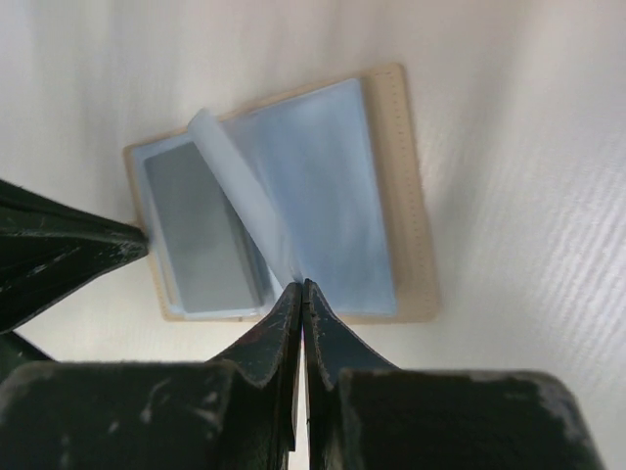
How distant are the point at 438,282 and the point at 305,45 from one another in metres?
0.112

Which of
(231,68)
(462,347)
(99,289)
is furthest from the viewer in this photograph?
(99,289)

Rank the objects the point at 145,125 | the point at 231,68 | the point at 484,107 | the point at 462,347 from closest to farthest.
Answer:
the point at 484,107 → the point at 462,347 → the point at 231,68 → the point at 145,125

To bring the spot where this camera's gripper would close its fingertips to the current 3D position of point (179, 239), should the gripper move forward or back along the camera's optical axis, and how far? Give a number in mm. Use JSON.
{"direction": "forward", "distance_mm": 54}

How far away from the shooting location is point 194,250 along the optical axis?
200 mm

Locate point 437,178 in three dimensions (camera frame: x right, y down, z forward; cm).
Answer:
(4.8, -2.3, 14.6)

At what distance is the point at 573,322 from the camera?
0.135 m

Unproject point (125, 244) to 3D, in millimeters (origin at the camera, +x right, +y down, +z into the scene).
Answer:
(-98, 3, 201)

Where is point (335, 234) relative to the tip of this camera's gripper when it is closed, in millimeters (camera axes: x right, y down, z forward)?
(13, -22, 15)

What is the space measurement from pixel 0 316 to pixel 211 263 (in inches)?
3.89

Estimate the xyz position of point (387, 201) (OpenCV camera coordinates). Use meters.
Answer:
(0.031, -0.015, 0.156)

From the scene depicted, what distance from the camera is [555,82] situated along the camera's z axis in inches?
4.89

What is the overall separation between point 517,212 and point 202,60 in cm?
15.5

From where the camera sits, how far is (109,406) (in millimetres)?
31

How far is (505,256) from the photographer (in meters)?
0.141

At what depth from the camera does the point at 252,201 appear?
15.8 cm

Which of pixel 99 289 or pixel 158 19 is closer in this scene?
pixel 158 19

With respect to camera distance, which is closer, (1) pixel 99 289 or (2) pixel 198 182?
(2) pixel 198 182

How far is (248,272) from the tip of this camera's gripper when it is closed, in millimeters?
46

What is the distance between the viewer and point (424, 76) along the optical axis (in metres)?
0.141

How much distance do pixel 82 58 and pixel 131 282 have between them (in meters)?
0.135

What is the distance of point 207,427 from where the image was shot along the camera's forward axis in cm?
3.0

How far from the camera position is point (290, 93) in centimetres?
16.6

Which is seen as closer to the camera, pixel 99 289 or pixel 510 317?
pixel 510 317

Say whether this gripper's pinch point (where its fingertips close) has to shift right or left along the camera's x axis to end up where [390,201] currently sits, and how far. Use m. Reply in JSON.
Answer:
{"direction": "right", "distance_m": 0.035}

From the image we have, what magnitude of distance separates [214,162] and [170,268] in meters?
0.080
